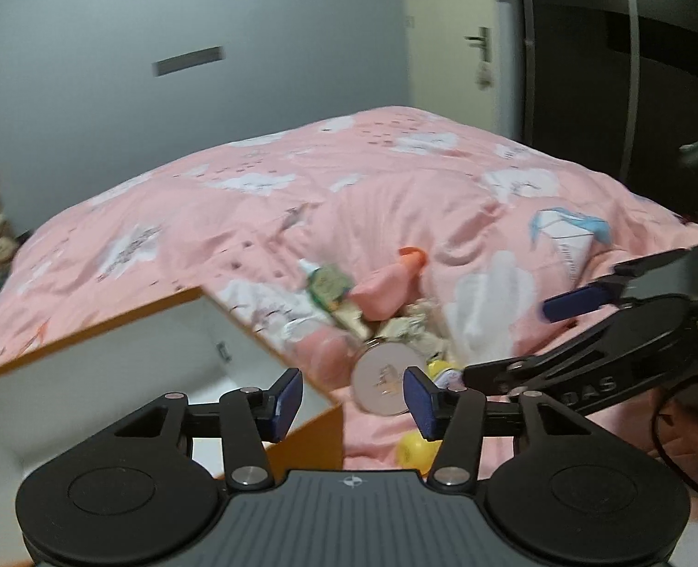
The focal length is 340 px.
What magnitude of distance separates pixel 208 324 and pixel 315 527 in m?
0.335

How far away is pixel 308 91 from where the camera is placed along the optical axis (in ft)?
6.803

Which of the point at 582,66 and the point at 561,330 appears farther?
the point at 582,66

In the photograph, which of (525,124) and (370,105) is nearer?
(525,124)

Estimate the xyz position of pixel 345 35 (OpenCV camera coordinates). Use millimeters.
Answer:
(-31, -1755, 1978)

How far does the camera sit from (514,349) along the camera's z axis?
0.921 feet

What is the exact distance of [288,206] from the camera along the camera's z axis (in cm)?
68.2

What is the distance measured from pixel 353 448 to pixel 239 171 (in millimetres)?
805

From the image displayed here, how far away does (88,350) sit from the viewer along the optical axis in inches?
10.05

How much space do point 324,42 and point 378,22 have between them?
0.486 meters

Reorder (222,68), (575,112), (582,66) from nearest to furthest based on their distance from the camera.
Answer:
(582,66), (575,112), (222,68)

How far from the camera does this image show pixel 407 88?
7.960 feet

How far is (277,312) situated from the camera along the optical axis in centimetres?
43.0

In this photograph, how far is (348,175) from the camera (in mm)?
823

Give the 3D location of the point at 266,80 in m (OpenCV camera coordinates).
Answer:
(-0.536, -1.310, 1.898)

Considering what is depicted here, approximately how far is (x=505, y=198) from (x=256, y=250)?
1.359ft

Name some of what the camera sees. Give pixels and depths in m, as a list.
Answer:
- open orange box (303,439): 0.189 m

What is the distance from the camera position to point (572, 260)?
284mm
